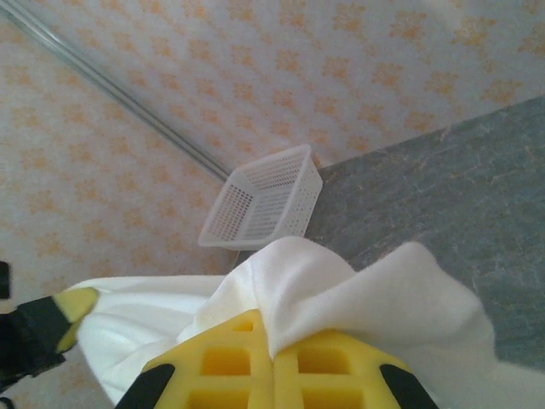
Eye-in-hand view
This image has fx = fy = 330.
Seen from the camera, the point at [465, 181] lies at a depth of 548 mm.
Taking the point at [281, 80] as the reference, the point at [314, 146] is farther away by 138 mm.
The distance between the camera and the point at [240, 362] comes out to 72 mm.
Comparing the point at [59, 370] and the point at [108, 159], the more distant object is the point at [108, 159].
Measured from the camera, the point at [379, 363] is 64 mm away.
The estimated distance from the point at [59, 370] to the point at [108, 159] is 470 mm.
